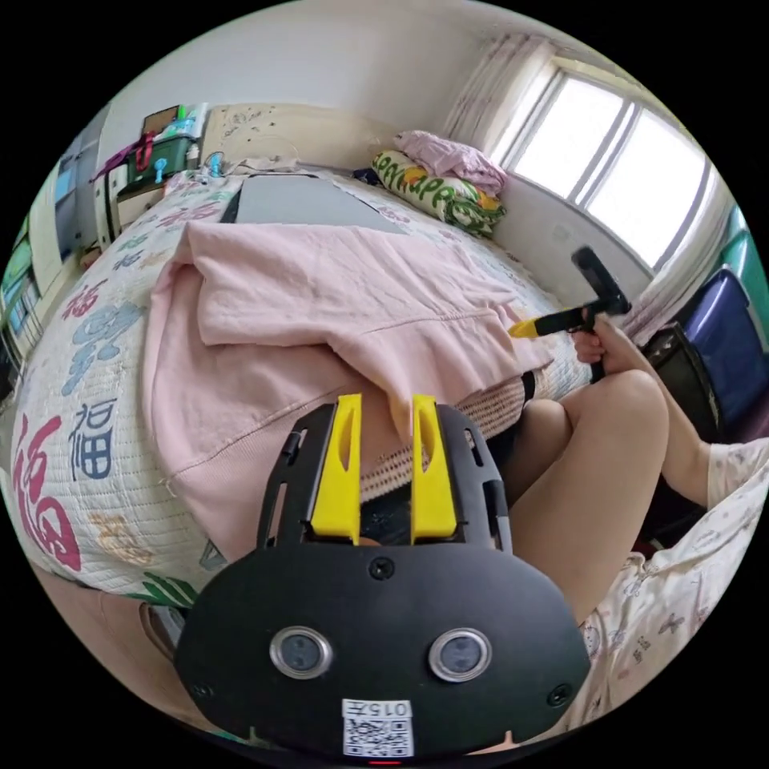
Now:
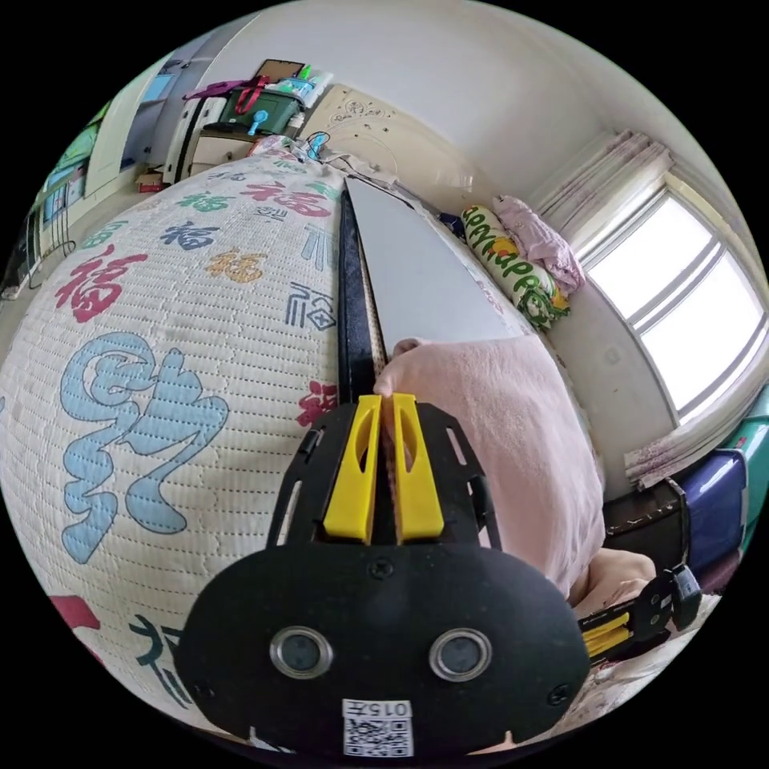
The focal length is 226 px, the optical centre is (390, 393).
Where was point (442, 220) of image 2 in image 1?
[355, 177]
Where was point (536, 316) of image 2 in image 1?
[470, 224]
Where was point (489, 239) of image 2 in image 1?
[399, 174]
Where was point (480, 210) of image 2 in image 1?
[384, 153]
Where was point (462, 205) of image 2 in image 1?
[369, 156]
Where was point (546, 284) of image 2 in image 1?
[463, 190]
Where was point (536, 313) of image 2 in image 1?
[468, 221]
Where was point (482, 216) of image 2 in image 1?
[388, 158]
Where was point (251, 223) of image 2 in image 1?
[163, 238]
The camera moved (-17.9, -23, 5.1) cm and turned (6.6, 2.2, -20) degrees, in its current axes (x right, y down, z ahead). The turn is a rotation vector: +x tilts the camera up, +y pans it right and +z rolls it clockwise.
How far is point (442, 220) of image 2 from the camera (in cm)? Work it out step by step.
Same point in image 1: (355, 177)
Lens distortion: too large to triangulate
Estimated depth ~ 158.2 cm
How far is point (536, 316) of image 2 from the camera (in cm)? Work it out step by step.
Same point in image 1: (470, 224)
Lens distortion: too large to triangulate
Estimated depth ~ 133.8 cm
